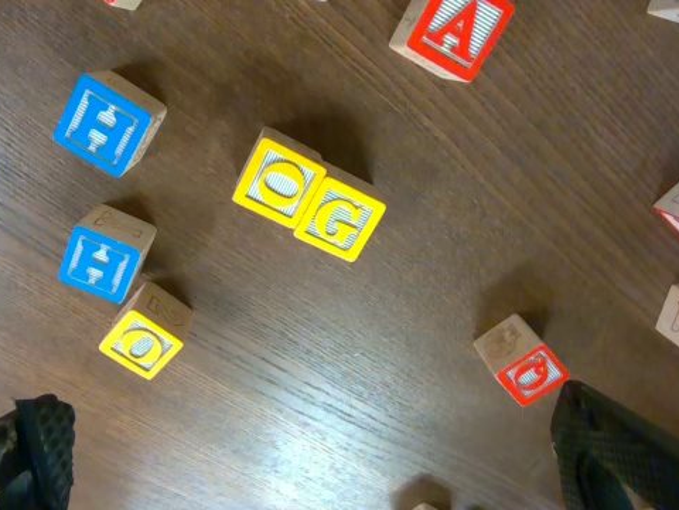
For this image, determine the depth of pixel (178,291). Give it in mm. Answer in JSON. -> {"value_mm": 238}
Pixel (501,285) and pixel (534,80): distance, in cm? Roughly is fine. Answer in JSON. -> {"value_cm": 11}
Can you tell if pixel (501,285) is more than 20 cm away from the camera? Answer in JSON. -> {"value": true}
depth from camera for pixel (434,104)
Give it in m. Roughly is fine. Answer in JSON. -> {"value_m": 0.22}
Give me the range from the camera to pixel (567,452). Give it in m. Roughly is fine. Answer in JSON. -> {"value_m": 0.09}
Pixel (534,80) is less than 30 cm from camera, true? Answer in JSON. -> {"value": true}
